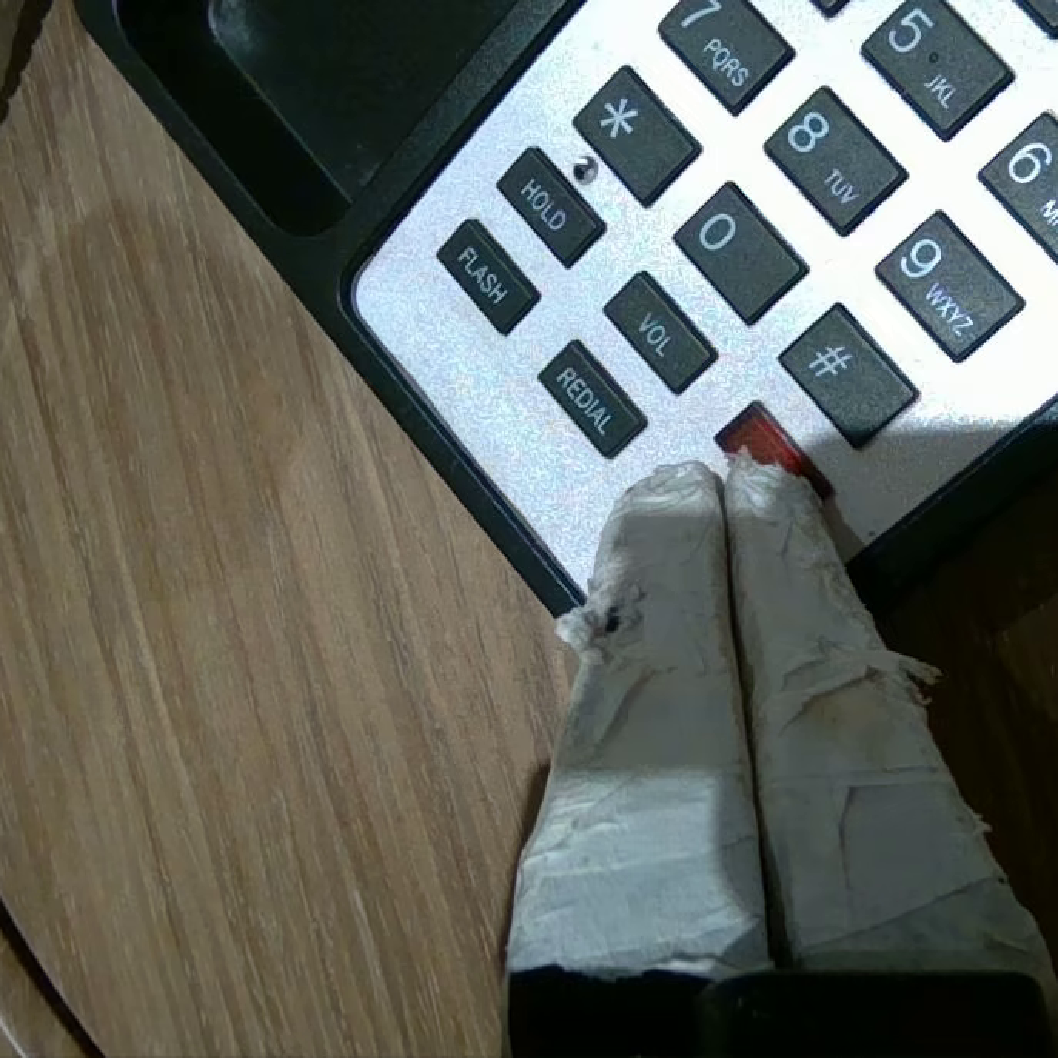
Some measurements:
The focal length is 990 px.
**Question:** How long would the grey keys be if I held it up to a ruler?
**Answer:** 0.015 meters

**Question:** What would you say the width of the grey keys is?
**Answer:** 0.010 meters

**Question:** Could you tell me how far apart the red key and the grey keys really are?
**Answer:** 0.035 meters

